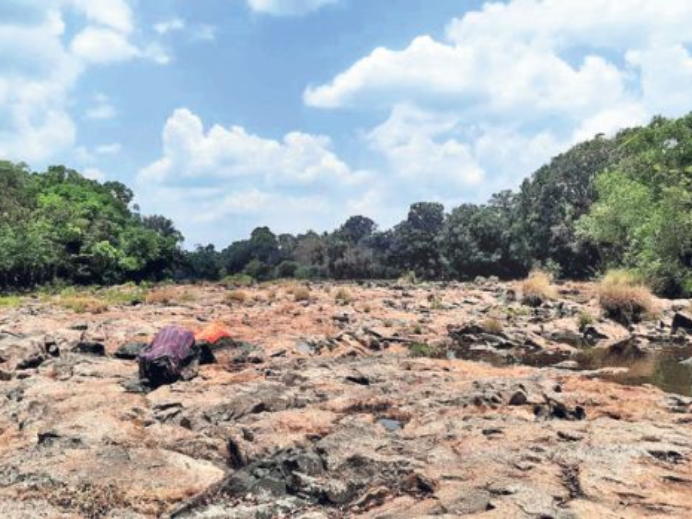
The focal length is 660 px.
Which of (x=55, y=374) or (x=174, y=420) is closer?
(x=174, y=420)

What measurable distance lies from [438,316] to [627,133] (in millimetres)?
40897

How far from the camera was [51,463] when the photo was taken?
840 centimetres

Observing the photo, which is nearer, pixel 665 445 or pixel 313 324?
pixel 665 445

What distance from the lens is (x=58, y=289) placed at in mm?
41036

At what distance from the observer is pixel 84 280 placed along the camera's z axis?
160 ft

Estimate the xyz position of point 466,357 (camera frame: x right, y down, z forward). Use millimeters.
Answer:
(3377, 2757, 18501)

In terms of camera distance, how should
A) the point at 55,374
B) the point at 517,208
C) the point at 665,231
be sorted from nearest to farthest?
the point at 55,374
the point at 665,231
the point at 517,208

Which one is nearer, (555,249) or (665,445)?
(665,445)

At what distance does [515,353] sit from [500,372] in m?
4.65

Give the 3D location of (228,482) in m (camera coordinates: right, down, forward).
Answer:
(-1.38, 2.61, 7.64)

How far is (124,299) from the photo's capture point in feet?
104

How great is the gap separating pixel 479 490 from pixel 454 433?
2.34 metres

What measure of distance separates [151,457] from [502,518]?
4.75m

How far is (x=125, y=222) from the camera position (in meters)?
59.5

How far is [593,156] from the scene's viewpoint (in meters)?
61.8

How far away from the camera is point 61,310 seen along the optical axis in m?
26.7

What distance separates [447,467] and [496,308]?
20.2 m

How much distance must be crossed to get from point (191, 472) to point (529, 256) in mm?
58676

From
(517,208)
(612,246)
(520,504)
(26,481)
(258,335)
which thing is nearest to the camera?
(520,504)

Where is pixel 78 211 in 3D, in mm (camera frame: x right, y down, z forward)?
(-20150, -3577, 48831)

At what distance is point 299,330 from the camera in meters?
21.6

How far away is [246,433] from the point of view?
973cm
